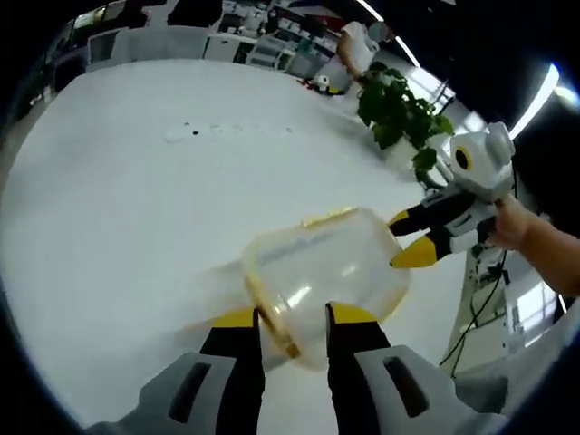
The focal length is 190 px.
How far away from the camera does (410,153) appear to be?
49.4cm

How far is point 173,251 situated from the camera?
15.9 cm

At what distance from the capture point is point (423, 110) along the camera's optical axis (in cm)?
42.7

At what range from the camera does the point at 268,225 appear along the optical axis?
23.0 cm

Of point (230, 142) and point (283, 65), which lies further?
point (283, 65)

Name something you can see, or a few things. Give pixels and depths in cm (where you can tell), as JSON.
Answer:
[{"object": "yellow latch", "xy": [328, 217]}, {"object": "white table", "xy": [136, 181], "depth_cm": 17.2}, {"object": "clear plastic container", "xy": [331, 272]}, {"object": "green potted plant", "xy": [399, 113], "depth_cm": 43.7}]

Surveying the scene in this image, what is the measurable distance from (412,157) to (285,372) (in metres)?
0.63

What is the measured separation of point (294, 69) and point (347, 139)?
239.9 centimetres

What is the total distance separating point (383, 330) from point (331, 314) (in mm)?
187

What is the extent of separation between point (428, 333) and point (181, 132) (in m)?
0.56

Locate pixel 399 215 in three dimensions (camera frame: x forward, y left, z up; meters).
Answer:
(0.228, -0.138, 0.003)

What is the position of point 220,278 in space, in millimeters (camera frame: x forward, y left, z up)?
(168, 71, -59)

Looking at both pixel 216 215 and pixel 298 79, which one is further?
pixel 298 79

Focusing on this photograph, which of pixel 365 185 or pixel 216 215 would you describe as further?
pixel 365 185

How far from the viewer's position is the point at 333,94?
774 millimetres

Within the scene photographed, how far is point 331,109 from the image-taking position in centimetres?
66.4

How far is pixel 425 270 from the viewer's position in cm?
34.3

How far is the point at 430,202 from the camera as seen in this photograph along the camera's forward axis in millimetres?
203
